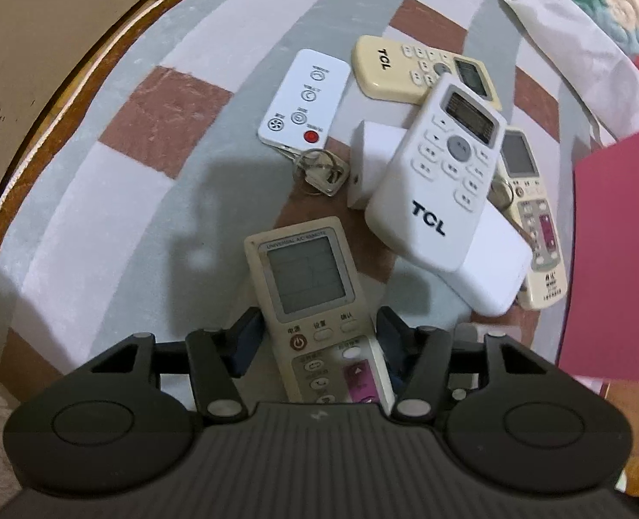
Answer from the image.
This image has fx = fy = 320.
(1) Given the cream TCL remote @ column 421, row 68 and the spot @ column 308, row 292, return the one farther from the camera.
Solution: The farther one is the cream TCL remote.
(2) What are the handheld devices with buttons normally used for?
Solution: Controlling appliances from a distance
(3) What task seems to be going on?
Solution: Picking up a remote
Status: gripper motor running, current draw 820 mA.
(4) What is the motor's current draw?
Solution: 820 mA
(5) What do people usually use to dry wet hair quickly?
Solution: A hair dryer
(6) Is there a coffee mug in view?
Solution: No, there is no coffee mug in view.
